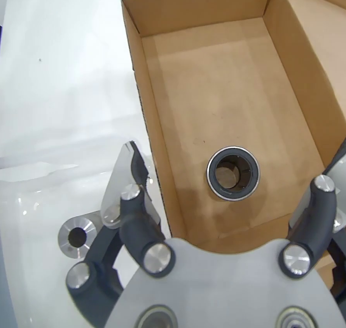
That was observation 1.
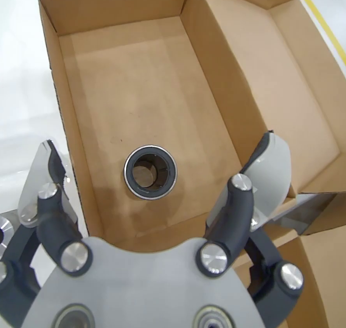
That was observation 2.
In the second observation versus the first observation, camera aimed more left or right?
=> Right
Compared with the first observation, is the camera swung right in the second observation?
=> Yes
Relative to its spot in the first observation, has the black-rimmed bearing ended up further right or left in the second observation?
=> Left
